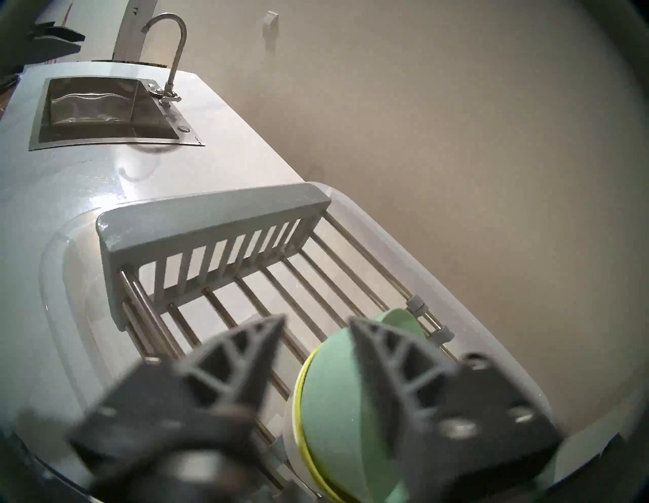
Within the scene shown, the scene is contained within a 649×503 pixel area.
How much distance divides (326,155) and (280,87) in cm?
42.8

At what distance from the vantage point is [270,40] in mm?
1072

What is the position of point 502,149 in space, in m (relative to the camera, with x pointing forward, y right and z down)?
(0.664, 0.547, -0.297)

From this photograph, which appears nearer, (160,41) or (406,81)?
(406,81)

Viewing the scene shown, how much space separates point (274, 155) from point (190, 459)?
0.921 meters

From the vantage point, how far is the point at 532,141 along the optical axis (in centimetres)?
60.7

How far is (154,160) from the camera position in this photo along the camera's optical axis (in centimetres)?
53.2

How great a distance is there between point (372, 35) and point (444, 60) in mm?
293

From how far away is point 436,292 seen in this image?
25.3cm

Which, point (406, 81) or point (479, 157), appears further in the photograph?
point (406, 81)

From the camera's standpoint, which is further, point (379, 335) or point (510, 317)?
point (510, 317)

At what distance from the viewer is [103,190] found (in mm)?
402

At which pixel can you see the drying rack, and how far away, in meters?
(211, 225), 0.160 meters

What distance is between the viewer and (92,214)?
121 millimetres

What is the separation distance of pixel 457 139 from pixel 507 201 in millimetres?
250

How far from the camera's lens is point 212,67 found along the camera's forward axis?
137.7cm

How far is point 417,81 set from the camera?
75.8 centimetres

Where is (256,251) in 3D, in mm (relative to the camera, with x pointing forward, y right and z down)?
(243, -64, 3)
